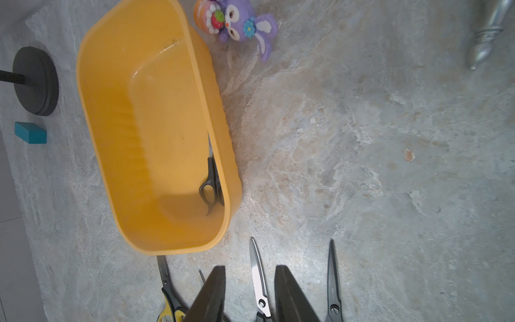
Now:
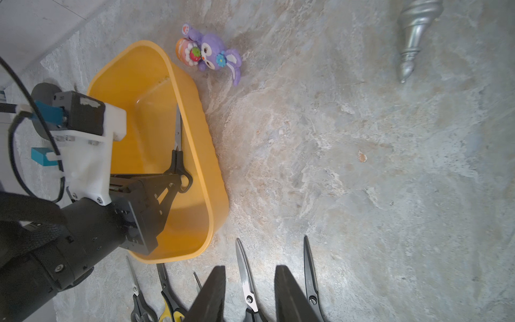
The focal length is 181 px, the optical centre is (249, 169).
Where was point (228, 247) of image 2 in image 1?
[240, 246]
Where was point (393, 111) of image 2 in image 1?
[454, 103]
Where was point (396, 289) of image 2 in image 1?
[431, 303]
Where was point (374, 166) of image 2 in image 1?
[422, 167]
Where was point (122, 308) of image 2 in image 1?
[117, 302]
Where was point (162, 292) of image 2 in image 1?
[163, 289]
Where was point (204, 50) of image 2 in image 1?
[230, 14]
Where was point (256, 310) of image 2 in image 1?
[268, 315]
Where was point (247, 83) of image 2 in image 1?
[276, 60]
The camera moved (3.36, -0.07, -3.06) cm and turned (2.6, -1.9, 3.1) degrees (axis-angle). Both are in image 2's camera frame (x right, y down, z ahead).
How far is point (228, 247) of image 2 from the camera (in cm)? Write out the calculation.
Match in image 1: (240, 246)
Lens distortion: small, but non-square pixels can throw off triangulation
Depth: about 27.6 cm
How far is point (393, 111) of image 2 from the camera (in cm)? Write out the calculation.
Match in image 1: (454, 103)
Lens distortion: small
With the camera's turn undone = (454, 103) rotated by (-2.6, 1.9, -3.1) degrees = (461, 99)
Parallax in x = 461 - 393 = 68 px
Pixels from centre = 461 - 249 = 212 px
Depth = (focal length * move right - pixels from centre * move ahead) / parallax = (181 * 3.36 - 212 * (-3.06)) / 68 = (608.16 - (-648.72)) / 68 = 1256.88 / 68 = 18.5 cm
